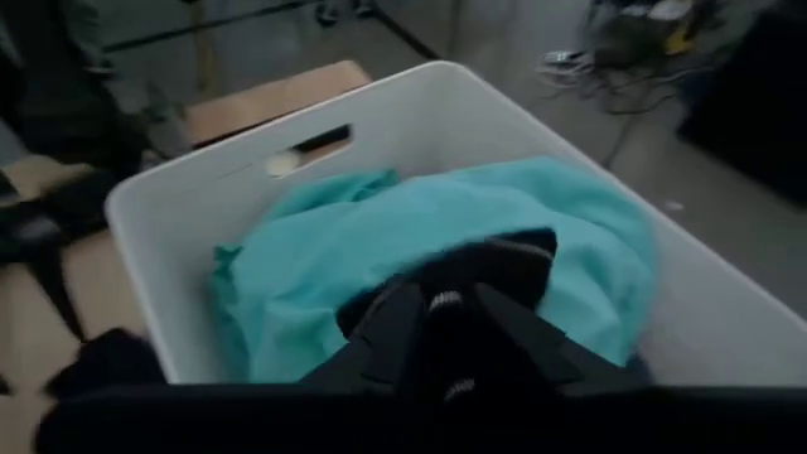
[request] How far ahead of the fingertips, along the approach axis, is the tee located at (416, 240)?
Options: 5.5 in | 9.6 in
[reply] 5.5 in
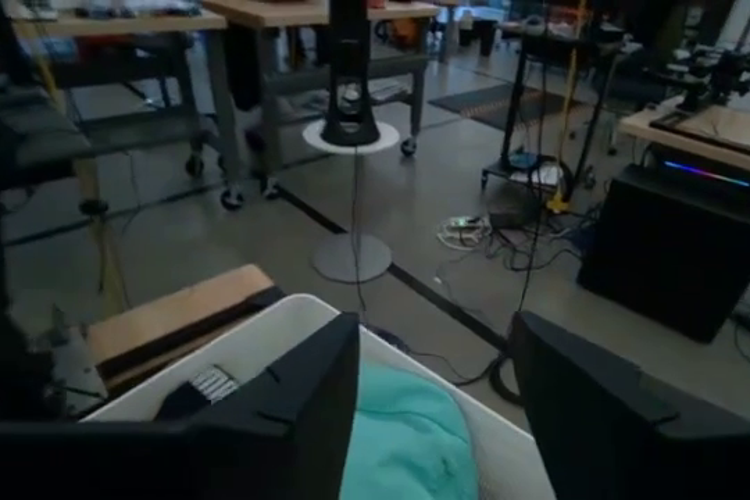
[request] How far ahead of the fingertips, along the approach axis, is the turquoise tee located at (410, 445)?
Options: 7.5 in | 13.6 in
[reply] 7.5 in
